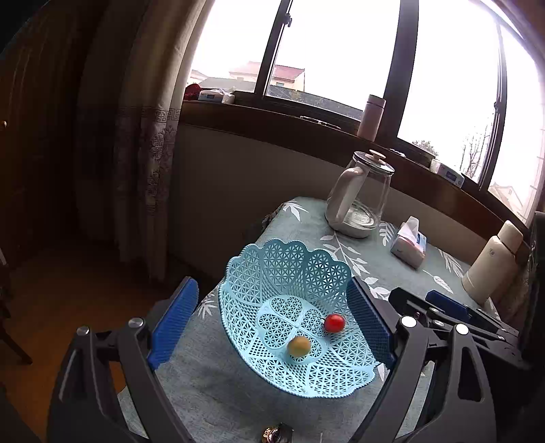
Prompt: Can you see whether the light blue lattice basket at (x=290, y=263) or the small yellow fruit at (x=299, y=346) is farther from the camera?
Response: light blue lattice basket

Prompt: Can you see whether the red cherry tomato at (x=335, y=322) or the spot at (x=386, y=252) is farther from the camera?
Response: spot at (x=386, y=252)

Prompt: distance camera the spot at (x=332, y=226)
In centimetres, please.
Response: 48.8

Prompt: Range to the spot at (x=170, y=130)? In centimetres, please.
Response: 70.6

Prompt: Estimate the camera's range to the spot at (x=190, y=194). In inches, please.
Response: 35.5

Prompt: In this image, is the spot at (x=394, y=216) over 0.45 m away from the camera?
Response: Yes.

